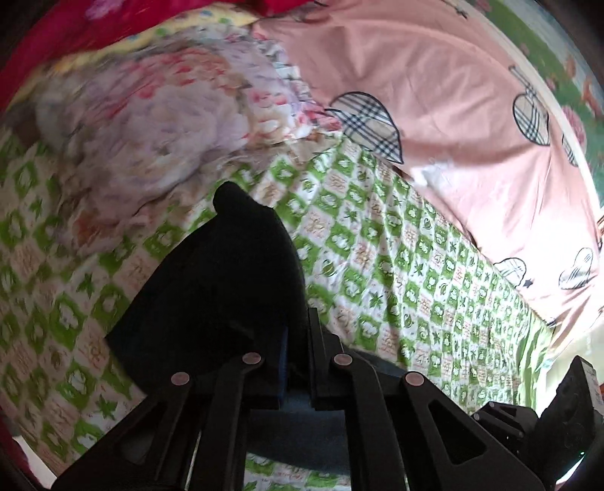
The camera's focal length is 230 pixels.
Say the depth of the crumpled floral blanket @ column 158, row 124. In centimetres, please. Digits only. 19.2
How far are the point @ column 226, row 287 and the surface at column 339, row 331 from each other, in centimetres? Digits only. 18.5
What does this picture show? A gripper is positioned over a dark piece of fabric on a patterned sheet, with other colourful cloths around it.
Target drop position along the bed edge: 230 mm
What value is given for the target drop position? The target drop position is 230 mm along the bed edge.
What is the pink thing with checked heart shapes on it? It is a piece of fabric, such as a sheet or blanket.
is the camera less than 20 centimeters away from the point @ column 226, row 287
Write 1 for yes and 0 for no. 1
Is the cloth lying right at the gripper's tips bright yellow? No, it's black or very dark.
